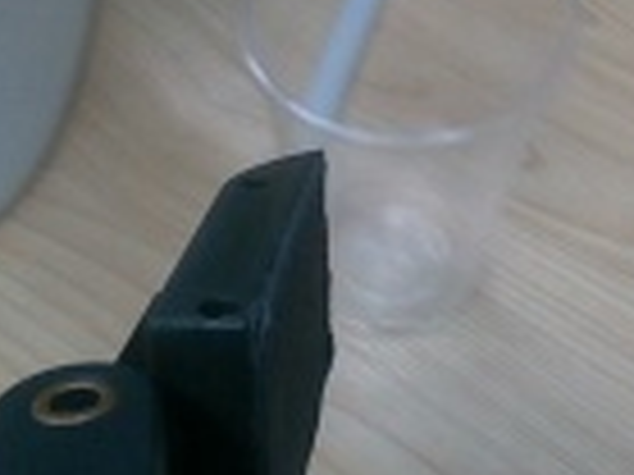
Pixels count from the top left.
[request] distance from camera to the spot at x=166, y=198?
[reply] 11 inches
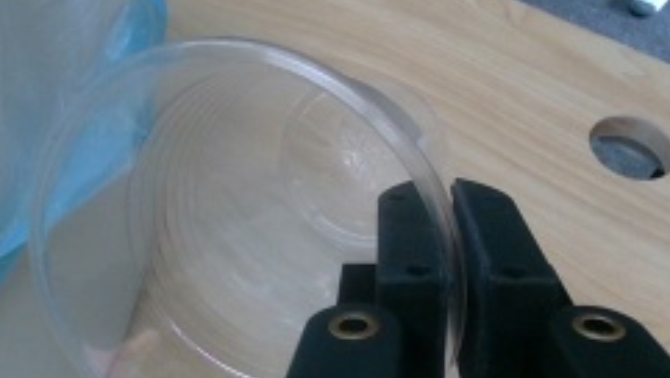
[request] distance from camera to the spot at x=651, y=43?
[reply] 52 inches
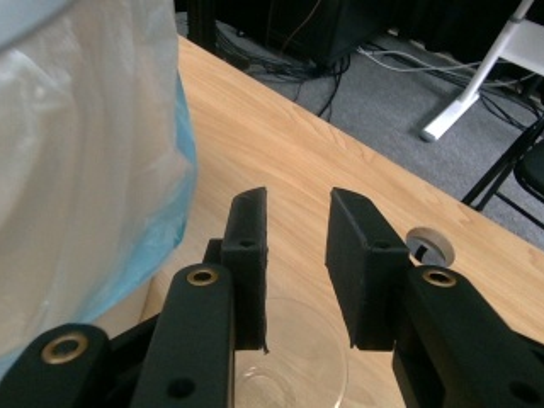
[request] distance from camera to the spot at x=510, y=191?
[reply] 52 inches
